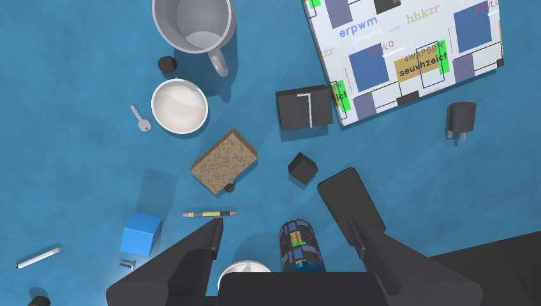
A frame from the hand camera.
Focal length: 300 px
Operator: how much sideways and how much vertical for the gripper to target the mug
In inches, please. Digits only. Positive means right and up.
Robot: -4.3, 4.2
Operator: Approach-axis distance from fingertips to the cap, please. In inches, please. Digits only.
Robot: 12.7
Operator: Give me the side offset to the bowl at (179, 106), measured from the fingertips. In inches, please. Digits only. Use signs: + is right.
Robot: -5.7
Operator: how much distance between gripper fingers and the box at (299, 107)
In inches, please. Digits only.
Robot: 12.1
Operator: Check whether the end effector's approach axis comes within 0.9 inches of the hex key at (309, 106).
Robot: no
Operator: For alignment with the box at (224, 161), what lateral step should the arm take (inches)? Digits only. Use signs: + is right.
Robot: -3.0
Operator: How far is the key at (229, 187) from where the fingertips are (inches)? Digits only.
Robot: 15.0
